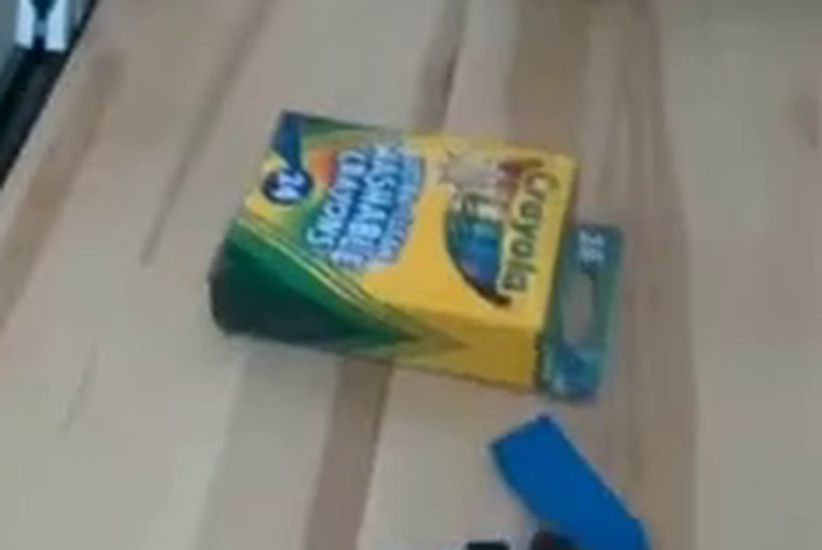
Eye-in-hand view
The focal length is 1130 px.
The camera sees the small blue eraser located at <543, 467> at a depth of 32.1 cm.
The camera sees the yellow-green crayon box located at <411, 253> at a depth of 32.9 cm.
